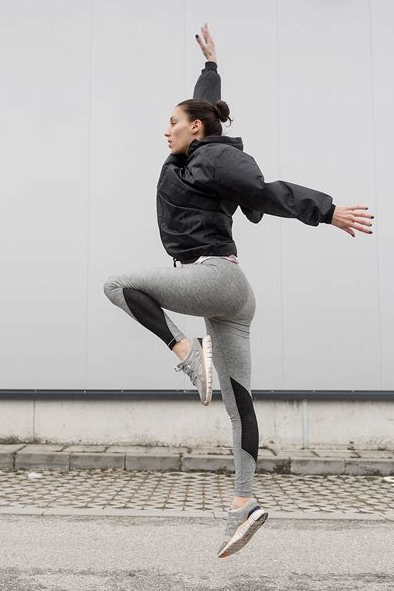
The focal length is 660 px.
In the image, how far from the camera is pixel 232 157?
316cm

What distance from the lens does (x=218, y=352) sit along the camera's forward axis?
347cm

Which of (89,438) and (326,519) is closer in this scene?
(326,519)

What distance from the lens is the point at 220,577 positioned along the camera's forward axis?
3852mm

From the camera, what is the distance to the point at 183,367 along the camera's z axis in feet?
10.5

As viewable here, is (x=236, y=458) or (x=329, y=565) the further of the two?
(x=329, y=565)

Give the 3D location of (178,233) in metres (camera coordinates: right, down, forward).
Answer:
(-0.09, -0.31, 3.29)

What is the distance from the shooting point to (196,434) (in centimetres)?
910

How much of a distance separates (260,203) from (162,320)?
0.76 meters

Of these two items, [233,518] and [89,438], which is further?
[89,438]

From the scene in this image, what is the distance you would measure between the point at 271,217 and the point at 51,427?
4286mm

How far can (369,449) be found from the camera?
9.11 metres

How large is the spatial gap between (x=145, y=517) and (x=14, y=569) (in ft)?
5.98

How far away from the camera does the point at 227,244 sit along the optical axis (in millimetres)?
3324

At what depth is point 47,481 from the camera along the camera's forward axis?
745 cm

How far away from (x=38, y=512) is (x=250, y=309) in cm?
334

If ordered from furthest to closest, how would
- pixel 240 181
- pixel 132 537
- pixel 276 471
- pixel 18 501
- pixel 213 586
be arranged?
1. pixel 276 471
2. pixel 18 501
3. pixel 132 537
4. pixel 213 586
5. pixel 240 181

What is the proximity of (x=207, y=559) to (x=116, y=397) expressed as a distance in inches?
196

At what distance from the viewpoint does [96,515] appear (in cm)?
565

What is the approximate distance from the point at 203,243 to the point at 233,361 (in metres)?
0.66

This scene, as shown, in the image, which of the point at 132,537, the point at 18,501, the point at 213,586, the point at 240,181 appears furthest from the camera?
the point at 18,501

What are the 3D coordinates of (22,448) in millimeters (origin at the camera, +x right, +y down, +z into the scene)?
(-2317, 2031, 8659)

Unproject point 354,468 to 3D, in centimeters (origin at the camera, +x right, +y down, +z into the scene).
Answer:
(196, 215, 821)
